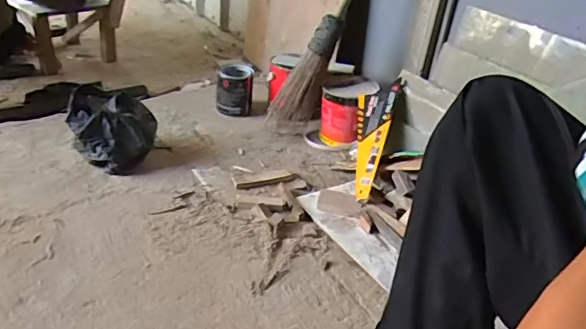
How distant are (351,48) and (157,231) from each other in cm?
71.8

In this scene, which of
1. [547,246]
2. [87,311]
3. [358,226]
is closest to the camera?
[547,246]

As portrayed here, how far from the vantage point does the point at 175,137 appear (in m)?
1.341

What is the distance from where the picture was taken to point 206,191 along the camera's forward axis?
1.128 meters

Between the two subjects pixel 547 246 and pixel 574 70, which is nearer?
pixel 547 246

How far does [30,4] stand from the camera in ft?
5.083

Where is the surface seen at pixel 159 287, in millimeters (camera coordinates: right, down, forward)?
(-236, 218, 883)

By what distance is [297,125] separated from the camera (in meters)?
1.402

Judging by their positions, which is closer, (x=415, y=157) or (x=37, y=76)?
(x=415, y=157)

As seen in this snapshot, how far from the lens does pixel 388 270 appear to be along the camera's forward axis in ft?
3.115

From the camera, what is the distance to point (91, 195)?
108.5cm

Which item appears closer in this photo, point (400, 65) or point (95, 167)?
point (95, 167)

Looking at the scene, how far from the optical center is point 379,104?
123.9 cm

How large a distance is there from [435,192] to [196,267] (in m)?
0.530

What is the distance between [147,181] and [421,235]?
2.447 ft

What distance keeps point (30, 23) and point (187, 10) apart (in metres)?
1.042

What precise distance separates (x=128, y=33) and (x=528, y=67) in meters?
1.588

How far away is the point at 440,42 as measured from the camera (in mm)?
1232

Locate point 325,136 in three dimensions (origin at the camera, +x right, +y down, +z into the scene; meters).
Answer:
(0.086, -0.075, 1.314)

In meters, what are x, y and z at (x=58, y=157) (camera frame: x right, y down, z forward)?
(-0.564, -0.018, 1.196)

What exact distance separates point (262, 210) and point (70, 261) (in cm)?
38.1

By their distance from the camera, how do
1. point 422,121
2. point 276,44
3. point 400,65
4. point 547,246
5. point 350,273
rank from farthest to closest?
point 276,44
point 400,65
point 422,121
point 350,273
point 547,246

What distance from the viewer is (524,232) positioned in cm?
47.3
